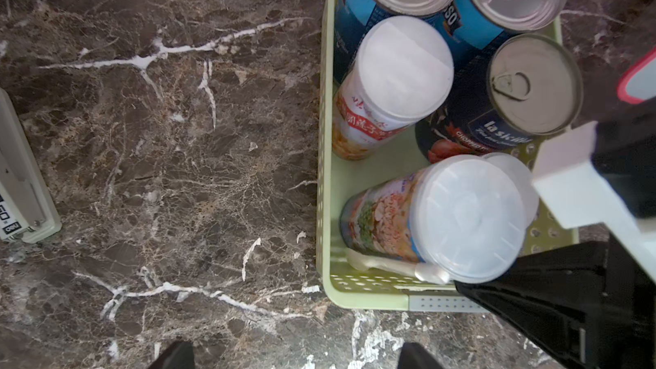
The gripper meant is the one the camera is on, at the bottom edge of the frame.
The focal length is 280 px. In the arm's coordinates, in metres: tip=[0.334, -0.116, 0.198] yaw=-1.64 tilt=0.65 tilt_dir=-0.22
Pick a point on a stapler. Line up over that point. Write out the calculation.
Stapler: at (11, 190)
Where the gripper would land: (275, 288)
Error right in the picture: about -0.223 m
Error up in the picture: about 0.083 m
Picture right, in the arm's axes = (cos(yaw), sin(yaw)) = (cos(-1.64), sin(-1.64)) = (-0.069, -0.998)
Picture up, in the arm's axes = (-sin(yaw), cos(yaw)) = (0.998, -0.069)
Move = error right * picture right + error up * picture up = -0.223 * (-0.069, -0.998) + 0.083 * (0.998, -0.069) = (0.098, 0.217) m
Target = tip + move = (0.334, -0.116) + (0.098, 0.217) = (0.432, 0.101) m
Distance to move = sqrt(0.098^2 + 0.217^2) = 0.238 m
Lined up to begin with (within 0.02 m)? 0.238 >= 0.02, so no
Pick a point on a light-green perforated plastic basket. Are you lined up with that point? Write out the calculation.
Light-green perforated plastic basket: at (362, 297)
Where the gripper would land: (275, 288)
Error right in the picture: about 0.061 m
Error up in the picture: about 0.003 m
Picture right, in the arm's axes = (cos(yaw), sin(yaw)) = (cos(-1.64), sin(-1.64)) = (-0.069, -0.998)
Picture up, in the arm's axes = (-sin(yaw), cos(yaw)) = (0.998, -0.069)
Move = error right * picture right + error up * picture up = 0.061 * (-0.069, -0.998) + 0.003 * (0.998, -0.069) = (-0.001, -0.061) m
Target = tip + move = (0.334, -0.116) + (-0.001, -0.061) = (0.333, -0.177) m
Distance to move = sqrt((-0.001)^2 + (-0.061)^2) = 0.061 m
Lined up (within 0.02 m)? 0.061 >= 0.02, so no
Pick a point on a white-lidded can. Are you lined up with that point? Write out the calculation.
White-lidded can: at (395, 86)
Where the gripper would land: (275, 288)
Error right in the picture: about 0.073 m
Error up in the picture: about 0.134 m
Picture right, in the arm's axes = (cos(yaw), sin(yaw)) = (cos(-1.64), sin(-1.64)) = (-0.069, -0.998)
Picture up, in the arm's axes = (-sin(yaw), cos(yaw)) = (0.998, -0.069)
Move = error right * picture right + error up * picture up = 0.073 * (-0.069, -0.998) + 0.134 * (0.998, -0.069) = (0.129, -0.082) m
Target = tip + move = (0.334, -0.116) + (0.129, -0.082) = (0.463, -0.198) m
Distance to move = sqrt(0.129^2 + (-0.082)^2) = 0.153 m
Lined up (within 0.02 m)? 0.153 >= 0.02, so no
